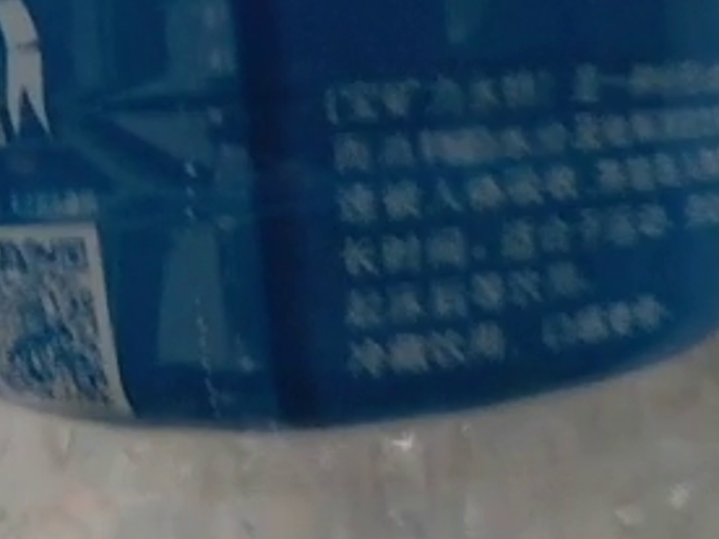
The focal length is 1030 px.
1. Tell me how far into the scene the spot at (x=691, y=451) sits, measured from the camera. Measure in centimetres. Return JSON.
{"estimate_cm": 11.2}
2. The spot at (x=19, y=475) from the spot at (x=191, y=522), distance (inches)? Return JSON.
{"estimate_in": 1.1}
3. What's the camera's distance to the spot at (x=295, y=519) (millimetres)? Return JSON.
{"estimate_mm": 119}
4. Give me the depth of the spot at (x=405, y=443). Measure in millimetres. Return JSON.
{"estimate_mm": 116}
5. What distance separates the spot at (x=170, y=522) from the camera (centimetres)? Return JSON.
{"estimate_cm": 12.4}
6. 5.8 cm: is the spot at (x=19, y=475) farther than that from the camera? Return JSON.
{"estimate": true}
